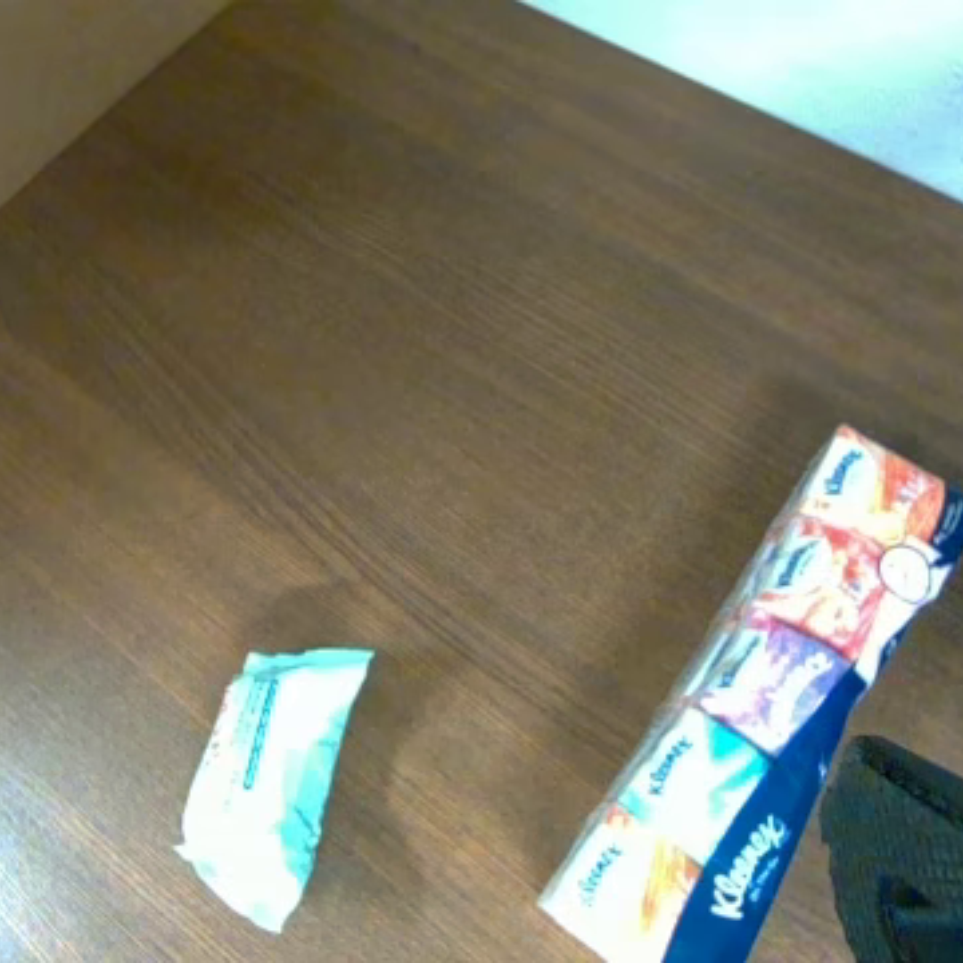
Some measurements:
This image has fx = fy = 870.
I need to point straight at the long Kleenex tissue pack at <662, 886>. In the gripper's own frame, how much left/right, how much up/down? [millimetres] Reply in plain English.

The sideways and vertical offset from the gripper's axis to the long Kleenex tissue pack at <662, 886> is 103 millimetres right and 226 millimetres down.

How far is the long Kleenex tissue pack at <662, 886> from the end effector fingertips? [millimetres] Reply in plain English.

From the fingertips, the distance to the long Kleenex tissue pack at <662, 886> comes to 301 millimetres.

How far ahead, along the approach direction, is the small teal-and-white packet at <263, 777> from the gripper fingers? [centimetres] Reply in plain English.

Only counting the approach direction, the small teal-and-white packet at <263, 777> is forward of the fingertip plane by 22.0 centimetres.

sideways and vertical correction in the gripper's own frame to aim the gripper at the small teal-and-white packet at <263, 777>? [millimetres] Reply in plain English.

The sideways and vertical offset from the gripper's axis to the small teal-and-white packet at <263, 777> is 64 millimetres left and 216 millimetres down.

